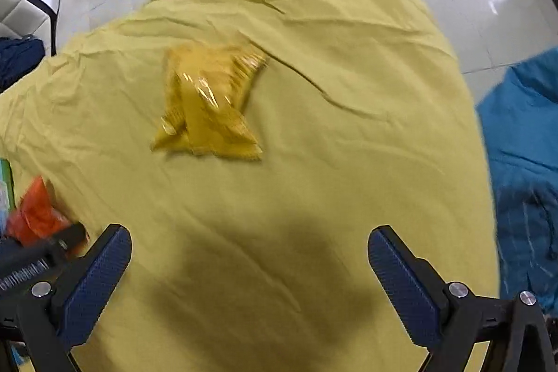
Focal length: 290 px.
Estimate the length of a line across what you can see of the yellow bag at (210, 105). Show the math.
Physical span: about 8.8 cm
Edges: (206, 156), (216, 44)
Span in the image = sqrt((216 - 206)^2 + (156 - 44)^2) = 112 px
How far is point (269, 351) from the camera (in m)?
0.20
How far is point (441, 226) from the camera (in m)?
0.17
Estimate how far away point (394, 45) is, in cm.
19.4
